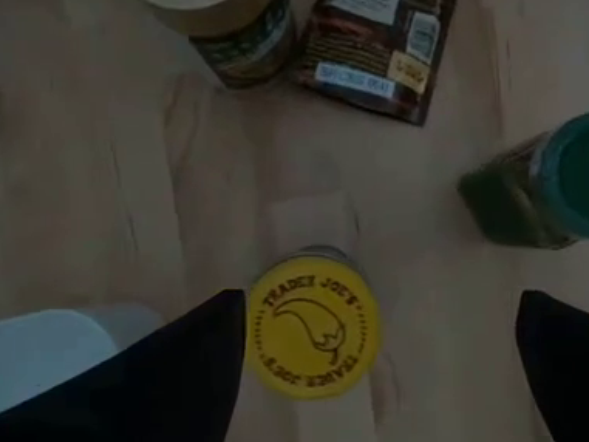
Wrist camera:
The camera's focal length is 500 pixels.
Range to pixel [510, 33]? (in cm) Seen from the camera, pixel [510, 33] lies at a depth of 27.2 centimeters.
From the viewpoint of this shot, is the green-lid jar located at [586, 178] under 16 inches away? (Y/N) Y
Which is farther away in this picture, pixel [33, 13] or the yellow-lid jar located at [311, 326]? Comparing the yellow-lid jar located at [311, 326] and pixel [33, 13], the more distant object is pixel [33, 13].
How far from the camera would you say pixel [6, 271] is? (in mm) From where the picture was taken, pixel [6, 271] is about 293 millimeters away.
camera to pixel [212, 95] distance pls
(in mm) Looking through the camera, pixel [212, 95] is about 285 millimeters away.
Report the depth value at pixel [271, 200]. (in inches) The distance between the lens and pixel [271, 200] is 11.1 inches.
